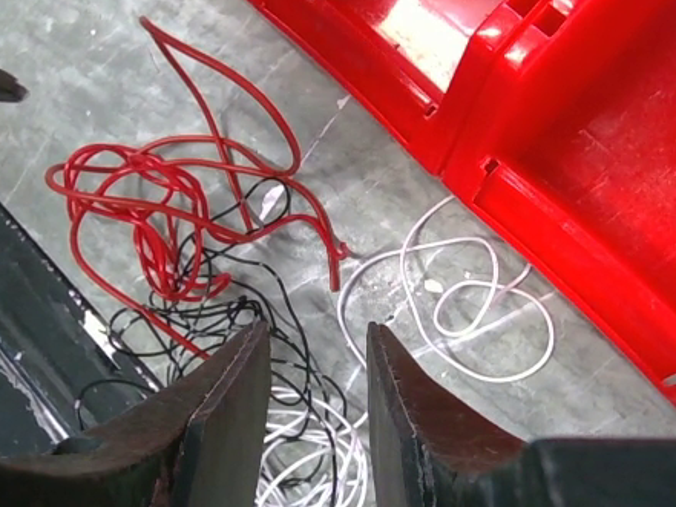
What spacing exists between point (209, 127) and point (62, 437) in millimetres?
192

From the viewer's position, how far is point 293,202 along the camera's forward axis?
0.932ft

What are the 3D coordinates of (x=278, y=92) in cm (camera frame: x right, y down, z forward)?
(-2.8, -7.6, 28.8)

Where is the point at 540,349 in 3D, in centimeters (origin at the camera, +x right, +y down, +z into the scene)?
(8.1, 3.9, 24.2)

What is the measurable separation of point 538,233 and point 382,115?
0.242 ft

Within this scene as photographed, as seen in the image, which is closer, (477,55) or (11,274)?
(477,55)

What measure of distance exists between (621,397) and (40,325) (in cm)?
30.4

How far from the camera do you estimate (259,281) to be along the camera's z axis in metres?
0.291

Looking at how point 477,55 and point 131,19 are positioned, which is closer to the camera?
point 477,55

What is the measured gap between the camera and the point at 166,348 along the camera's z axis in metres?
0.312

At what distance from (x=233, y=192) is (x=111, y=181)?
0.232 feet

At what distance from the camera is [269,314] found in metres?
0.289

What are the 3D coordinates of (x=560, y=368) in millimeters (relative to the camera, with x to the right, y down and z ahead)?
(89, 46, 239)

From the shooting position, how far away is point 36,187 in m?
0.348

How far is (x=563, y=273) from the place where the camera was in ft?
0.673

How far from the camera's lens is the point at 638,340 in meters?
0.196

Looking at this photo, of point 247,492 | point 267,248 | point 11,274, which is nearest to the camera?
point 247,492

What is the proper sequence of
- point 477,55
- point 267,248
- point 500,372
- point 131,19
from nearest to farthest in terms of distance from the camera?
1. point 477,55
2. point 500,372
3. point 267,248
4. point 131,19

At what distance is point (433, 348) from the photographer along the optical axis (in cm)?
25.6

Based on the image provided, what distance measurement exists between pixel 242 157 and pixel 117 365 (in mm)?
134

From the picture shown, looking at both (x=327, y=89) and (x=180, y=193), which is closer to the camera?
(x=327, y=89)

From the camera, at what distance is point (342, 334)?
0.275 m

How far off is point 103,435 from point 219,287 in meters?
0.218
